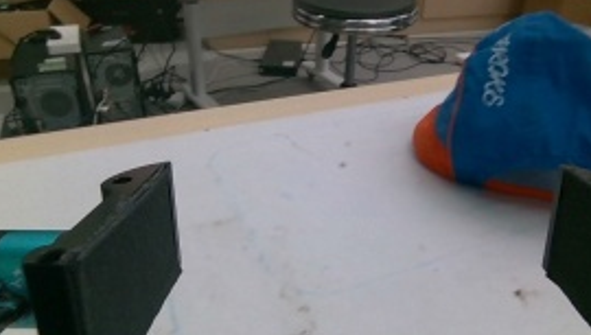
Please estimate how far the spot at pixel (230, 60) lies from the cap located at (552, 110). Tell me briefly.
That's roughly 2.29 metres.
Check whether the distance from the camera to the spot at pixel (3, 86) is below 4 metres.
yes
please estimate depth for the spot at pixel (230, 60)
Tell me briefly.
It's roughly 2.46 metres from the lens.
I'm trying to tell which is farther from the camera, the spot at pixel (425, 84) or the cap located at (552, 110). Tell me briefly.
The spot at pixel (425, 84) is deeper.
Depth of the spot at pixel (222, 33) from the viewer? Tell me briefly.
Its depth is about 1.89 metres.
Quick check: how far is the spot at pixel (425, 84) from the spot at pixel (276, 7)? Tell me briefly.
Estimated: 1.47 metres.
